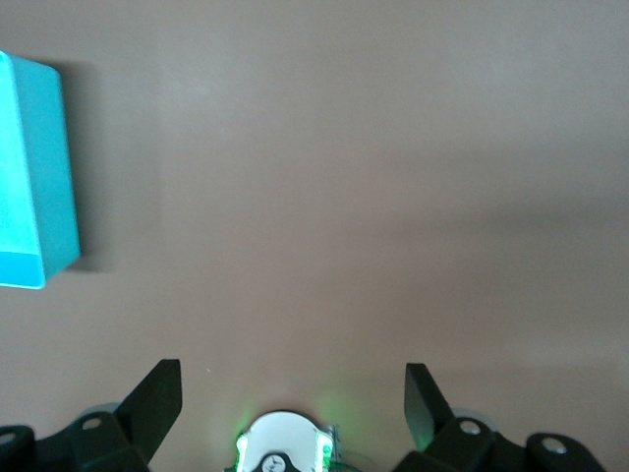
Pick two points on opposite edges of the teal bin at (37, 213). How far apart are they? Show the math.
Real size: about 31.6 cm
Edges: (39, 64), (39, 287)
Size in the image = 287 - 64 = 223 px
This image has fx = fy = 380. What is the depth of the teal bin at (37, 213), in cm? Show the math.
Depth = focal length * real size / size in the image = 380 * 31.6 / 223 = 53.8 cm
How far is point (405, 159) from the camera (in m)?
0.581
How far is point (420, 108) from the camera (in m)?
0.557
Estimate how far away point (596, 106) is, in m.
0.549
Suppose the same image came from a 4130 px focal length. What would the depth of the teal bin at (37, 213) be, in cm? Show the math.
Depth = focal length * real size / size in the image = 4130 * 31.6 / 223 = 585.2 cm
